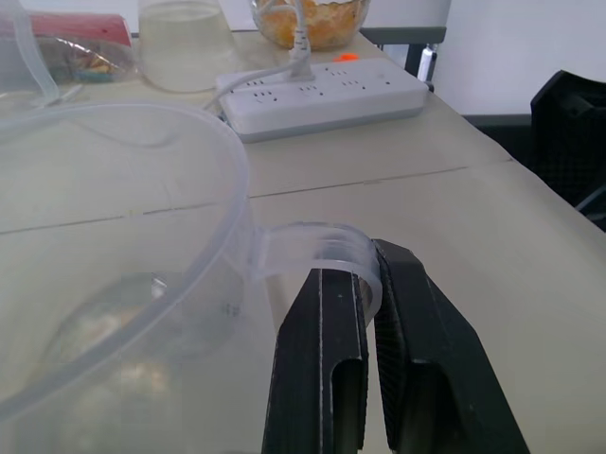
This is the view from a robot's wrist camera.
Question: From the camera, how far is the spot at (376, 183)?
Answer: 28.7 cm

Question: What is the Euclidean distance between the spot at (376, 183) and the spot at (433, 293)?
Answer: 22.5 cm

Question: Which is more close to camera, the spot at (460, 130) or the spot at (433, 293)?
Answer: the spot at (433, 293)

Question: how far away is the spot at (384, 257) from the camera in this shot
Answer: 7.9 cm

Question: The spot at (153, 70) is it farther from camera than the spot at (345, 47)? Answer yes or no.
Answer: no

